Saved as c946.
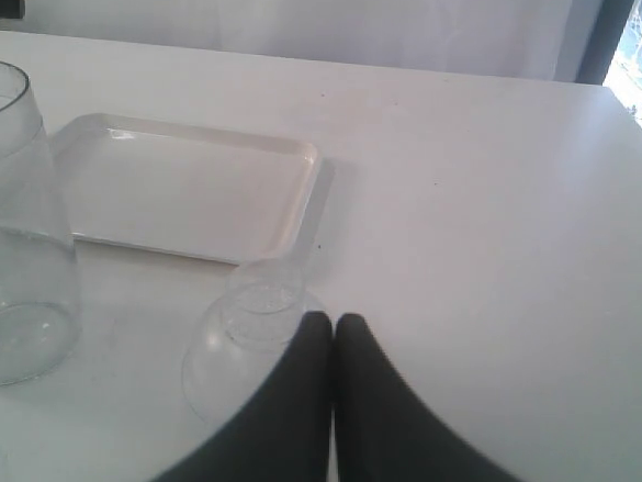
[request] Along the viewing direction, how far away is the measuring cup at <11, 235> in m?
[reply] 0.263 metres.
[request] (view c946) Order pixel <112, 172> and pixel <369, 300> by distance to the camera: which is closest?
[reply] Pixel <369, 300>.
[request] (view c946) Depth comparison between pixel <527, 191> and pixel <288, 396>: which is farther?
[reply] Pixel <527, 191>.
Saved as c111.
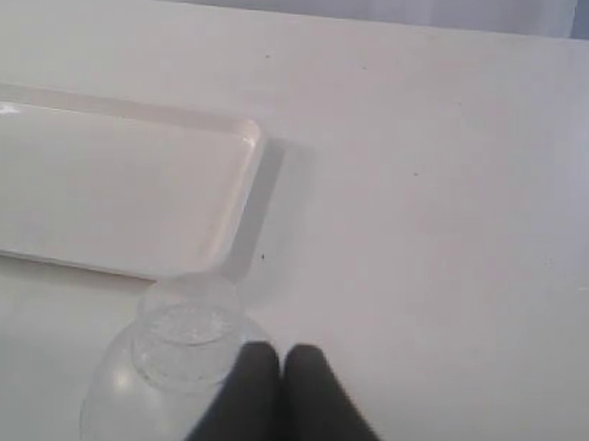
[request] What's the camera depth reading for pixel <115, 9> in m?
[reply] 0.706 metres.
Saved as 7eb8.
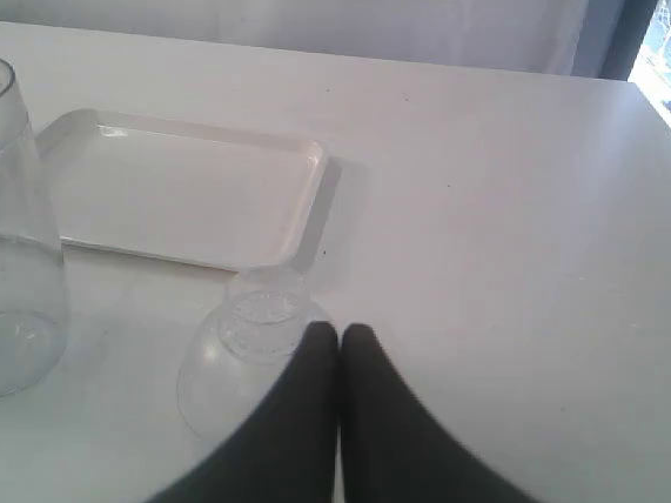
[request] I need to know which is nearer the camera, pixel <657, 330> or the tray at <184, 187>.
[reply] Pixel <657, 330>.
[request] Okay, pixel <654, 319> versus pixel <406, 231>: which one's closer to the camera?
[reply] Pixel <654, 319>.
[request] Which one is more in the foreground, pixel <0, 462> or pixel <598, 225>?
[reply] Pixel <0, 462>.
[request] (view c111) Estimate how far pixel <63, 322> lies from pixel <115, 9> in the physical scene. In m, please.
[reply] 0.440 metres.
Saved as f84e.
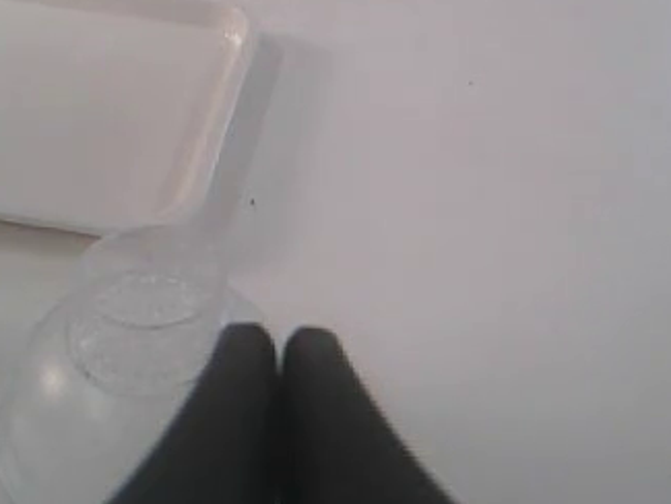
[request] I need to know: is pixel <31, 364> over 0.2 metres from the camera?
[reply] Yes.
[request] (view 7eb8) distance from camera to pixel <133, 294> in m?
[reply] 0.368 metres.
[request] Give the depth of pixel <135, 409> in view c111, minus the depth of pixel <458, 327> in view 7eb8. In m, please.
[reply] -0.085 metres.
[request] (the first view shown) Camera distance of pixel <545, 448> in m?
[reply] 0.288 metres.
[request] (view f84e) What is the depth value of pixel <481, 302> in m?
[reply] 0.377 metres.
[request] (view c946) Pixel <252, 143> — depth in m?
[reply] 0.518 metres.
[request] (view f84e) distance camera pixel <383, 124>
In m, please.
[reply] 0.457 metres.
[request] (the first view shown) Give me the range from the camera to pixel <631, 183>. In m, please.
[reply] 0.501 metres.
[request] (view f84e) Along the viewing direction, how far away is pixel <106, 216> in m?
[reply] 0.391 metres.
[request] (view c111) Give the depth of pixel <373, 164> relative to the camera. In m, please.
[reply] 0.499 metres.
